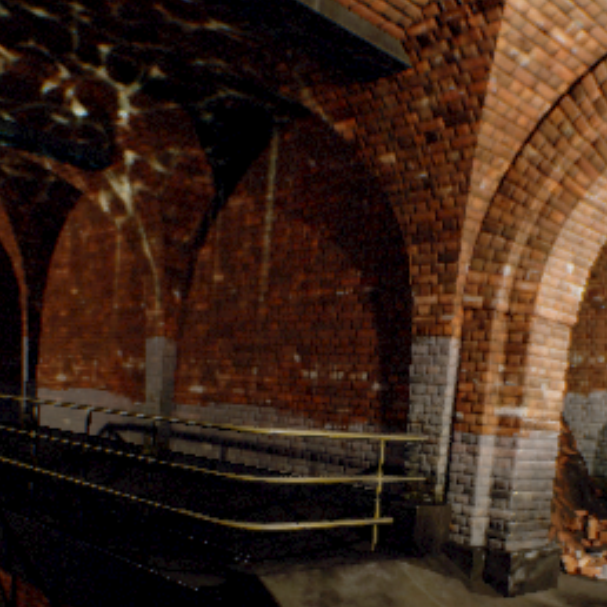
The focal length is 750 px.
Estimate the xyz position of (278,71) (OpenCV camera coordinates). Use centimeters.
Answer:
(-18, -198, 747)

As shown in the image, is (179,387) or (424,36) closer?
(424,36)

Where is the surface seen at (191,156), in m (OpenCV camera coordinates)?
(-1.31, -1.66, 9.97)

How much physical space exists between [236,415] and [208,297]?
1.71m

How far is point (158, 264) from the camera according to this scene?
1076 cm

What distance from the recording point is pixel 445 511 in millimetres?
6597

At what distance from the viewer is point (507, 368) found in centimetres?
667

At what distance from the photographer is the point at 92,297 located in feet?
42.4

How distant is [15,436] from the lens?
1392 centimetres

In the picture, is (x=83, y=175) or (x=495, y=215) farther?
(x=83, y=175)

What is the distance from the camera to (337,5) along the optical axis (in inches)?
238

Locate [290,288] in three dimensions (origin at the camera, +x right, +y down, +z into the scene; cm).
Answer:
(-12, -10, 909)

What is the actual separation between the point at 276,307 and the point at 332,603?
4596mm

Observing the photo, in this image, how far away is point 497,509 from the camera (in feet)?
21.2

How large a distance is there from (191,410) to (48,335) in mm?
4912

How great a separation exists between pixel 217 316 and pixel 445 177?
423cm

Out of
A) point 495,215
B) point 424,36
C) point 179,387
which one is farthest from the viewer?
point 179,387

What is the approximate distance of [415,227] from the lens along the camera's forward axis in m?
7.25

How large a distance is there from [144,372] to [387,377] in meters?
4.89

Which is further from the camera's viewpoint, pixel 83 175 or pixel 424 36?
pixel 83 175

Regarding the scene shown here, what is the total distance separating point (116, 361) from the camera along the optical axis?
12096 millimetres

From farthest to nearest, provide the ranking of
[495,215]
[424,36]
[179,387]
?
[179,387], [495,215], [424,36]

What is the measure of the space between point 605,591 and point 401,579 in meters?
2.43
